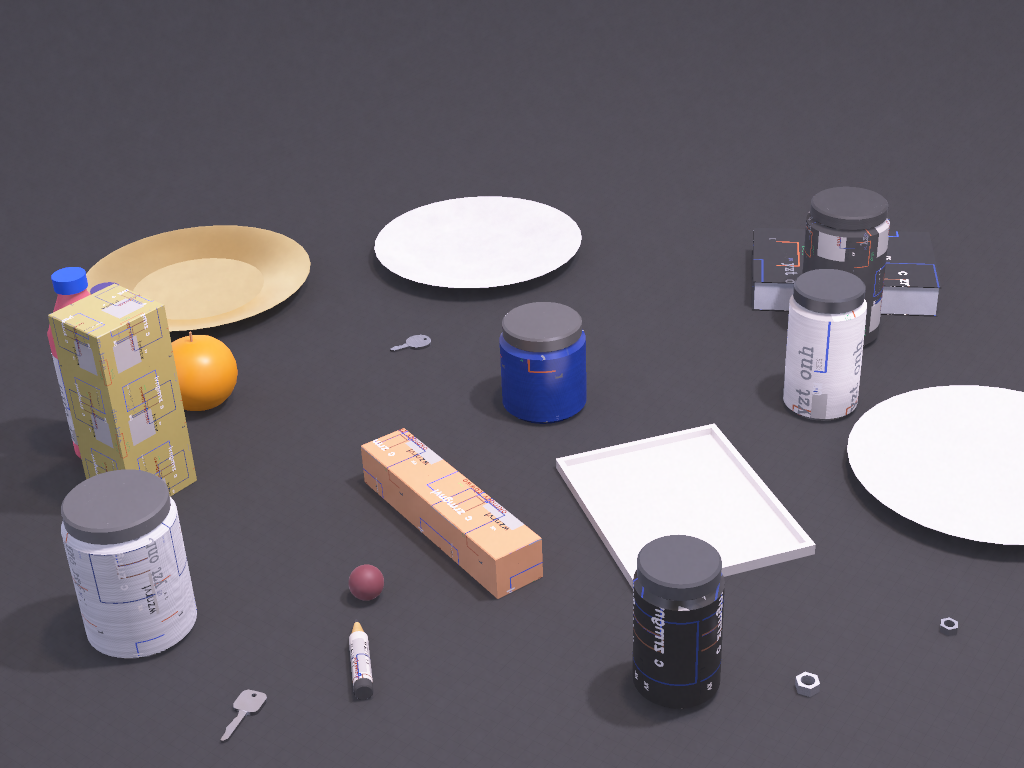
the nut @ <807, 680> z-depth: 1.10 m.
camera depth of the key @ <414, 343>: 1.56 m.
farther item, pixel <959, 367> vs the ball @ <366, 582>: Pixel <959, 367>.
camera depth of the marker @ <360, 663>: 1.12 m.
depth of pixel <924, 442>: 1.36 m.
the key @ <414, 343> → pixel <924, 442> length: 0.53 m.
